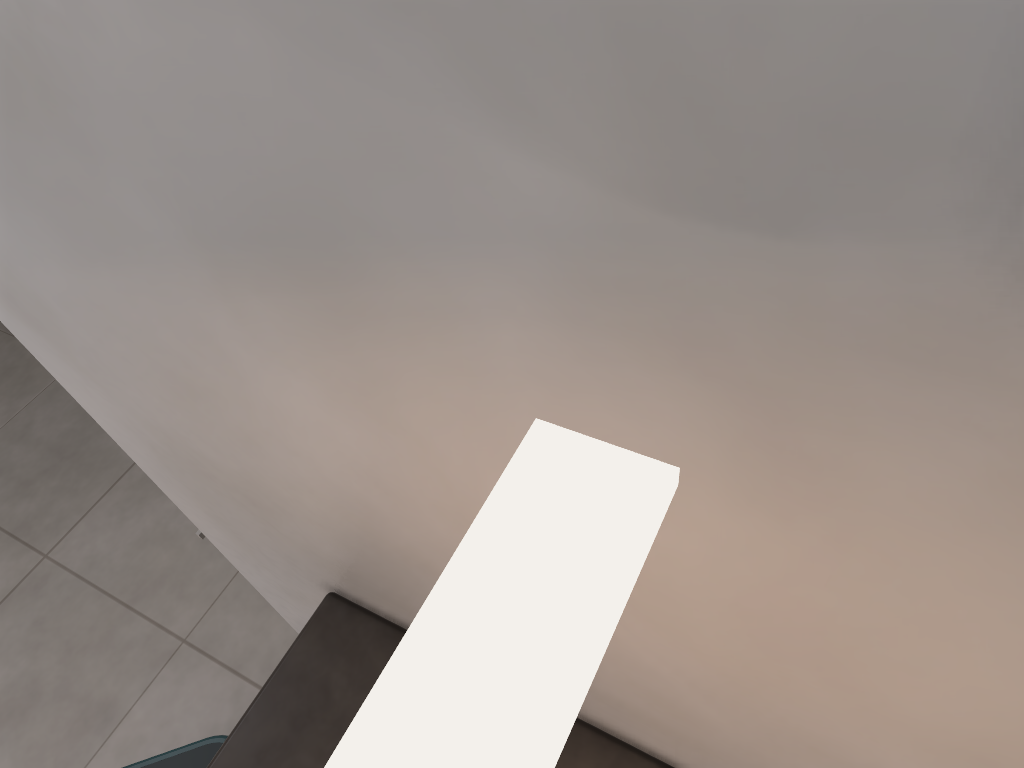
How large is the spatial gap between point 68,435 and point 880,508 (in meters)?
2.754

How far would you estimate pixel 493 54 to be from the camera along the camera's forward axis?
23.4cm

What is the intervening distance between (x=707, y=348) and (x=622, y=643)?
0.379 m

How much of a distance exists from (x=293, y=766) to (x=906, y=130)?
916mm

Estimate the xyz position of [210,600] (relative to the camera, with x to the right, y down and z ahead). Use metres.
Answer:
(-0.845, 0.607, 2.002)

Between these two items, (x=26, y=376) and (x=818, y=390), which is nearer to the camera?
(x=818, y=390)

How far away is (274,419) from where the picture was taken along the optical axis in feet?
1.949

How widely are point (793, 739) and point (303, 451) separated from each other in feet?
1.518

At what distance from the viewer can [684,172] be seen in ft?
0.763

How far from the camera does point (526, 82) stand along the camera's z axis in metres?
0.236

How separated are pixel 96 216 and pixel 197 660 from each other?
1.747 m

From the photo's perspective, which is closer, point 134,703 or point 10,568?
point 134,703

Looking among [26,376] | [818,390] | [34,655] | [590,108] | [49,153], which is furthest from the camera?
[26,376]

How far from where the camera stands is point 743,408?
0.995 feet

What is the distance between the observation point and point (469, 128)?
262 mm

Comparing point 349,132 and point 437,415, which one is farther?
point 437,415

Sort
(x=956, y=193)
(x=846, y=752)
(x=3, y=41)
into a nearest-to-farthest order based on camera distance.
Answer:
1. (x=956, y=193)
2. (x=3, y=41)
3. (x=846, y=752)

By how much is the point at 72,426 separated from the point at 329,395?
8.032ft

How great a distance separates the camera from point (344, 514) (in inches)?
27.50

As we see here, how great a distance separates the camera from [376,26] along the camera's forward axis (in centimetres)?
24.9

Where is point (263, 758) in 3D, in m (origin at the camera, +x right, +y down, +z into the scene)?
(-0.299, 0.450, 0.859)

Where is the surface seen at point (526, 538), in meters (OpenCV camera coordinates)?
(0.003, 0.037, 0.169)

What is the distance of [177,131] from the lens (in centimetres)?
35.4
